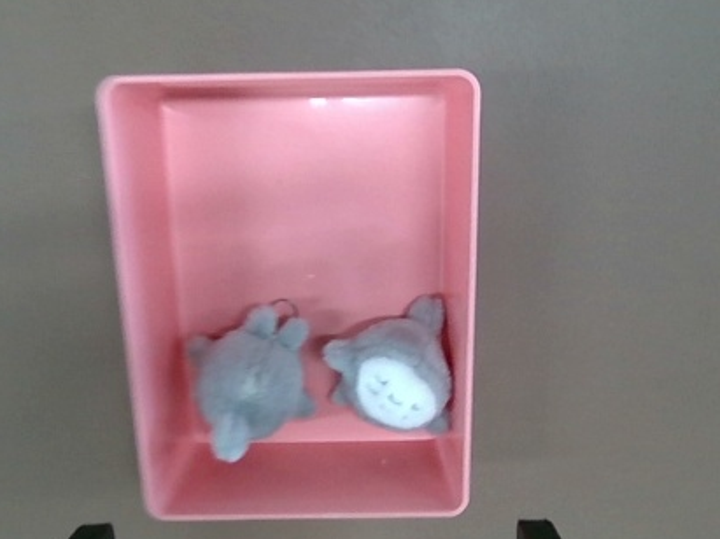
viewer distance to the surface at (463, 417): 49.3 cm.
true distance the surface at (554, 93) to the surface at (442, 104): 8.6 cm.
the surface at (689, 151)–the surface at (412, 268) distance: 23.5 cm.
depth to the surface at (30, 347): 57.3 cm.
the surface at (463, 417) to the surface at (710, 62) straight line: 32.7 cm.
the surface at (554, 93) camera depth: 51.9 cm.
